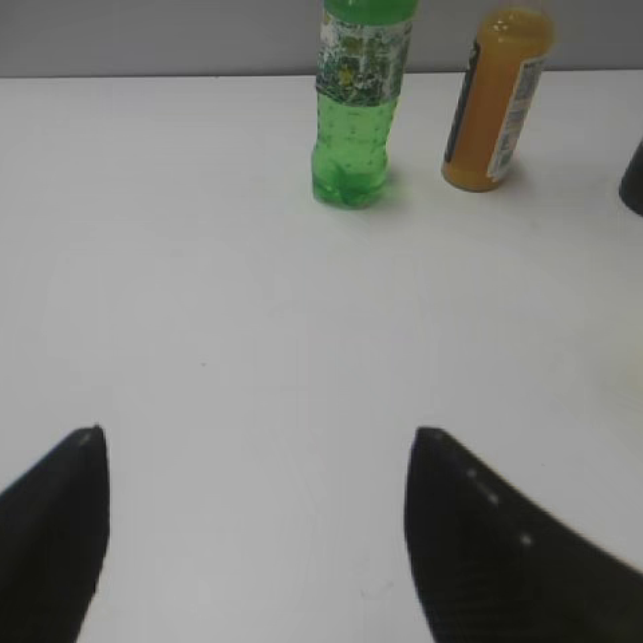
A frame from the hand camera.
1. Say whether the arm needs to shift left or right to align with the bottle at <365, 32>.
right
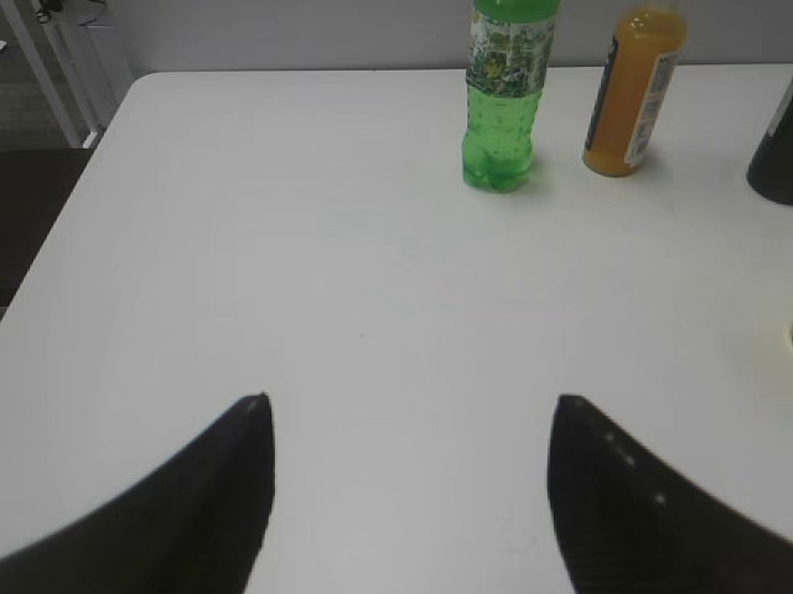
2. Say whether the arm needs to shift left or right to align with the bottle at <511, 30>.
right
